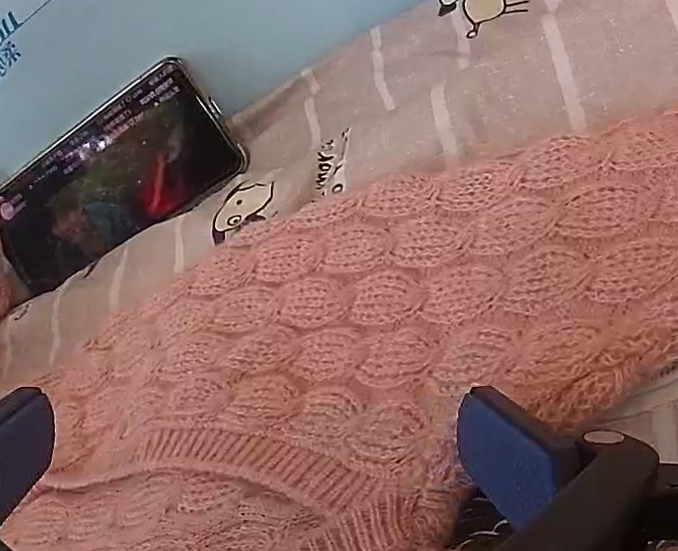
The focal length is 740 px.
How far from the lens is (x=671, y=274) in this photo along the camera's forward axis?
0.161 metres

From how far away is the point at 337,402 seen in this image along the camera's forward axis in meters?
0.202

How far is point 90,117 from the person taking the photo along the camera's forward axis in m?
0.393

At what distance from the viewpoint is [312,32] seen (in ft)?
1.275

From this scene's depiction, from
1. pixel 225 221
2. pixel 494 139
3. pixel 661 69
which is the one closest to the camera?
pixel 661 69

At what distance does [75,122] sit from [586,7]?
11.20 inches

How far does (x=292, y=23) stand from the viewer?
0.384 m

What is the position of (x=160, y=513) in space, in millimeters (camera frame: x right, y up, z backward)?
(-49, -68, -199)

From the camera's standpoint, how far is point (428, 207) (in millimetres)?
236

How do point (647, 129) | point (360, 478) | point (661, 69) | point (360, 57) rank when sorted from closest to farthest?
point (360, 478)
point (647, 129)
point (661, 69)
point (360, 57)

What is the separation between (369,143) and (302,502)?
0.477 ft

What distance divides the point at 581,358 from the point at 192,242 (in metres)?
0.198

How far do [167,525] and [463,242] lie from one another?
0.118 m

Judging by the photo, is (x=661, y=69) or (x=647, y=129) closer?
(x=647, y=129)

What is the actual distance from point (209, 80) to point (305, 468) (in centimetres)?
26.9

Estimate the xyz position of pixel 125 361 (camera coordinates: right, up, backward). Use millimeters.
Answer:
(-81, -34, -277)

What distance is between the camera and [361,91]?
36.3cm

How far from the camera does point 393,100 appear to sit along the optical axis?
13.45 inches

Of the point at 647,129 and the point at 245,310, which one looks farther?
the point at 245,310

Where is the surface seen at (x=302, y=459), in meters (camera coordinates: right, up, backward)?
(-0.009, -0.048, -0.189)

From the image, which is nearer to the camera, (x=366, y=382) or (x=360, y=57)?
(x=366, y=382)

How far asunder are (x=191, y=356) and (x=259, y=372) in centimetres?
2.9

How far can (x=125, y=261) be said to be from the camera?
352mm
